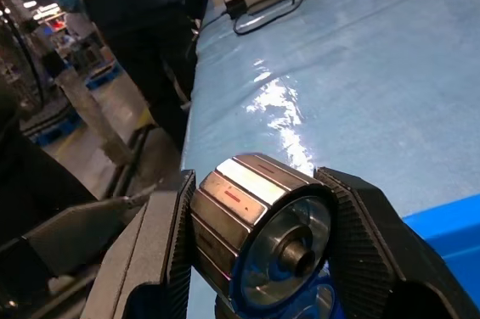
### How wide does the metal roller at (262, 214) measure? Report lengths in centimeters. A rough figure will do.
about 4 centimeters

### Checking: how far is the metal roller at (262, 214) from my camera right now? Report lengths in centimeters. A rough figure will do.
about 7 centimeters

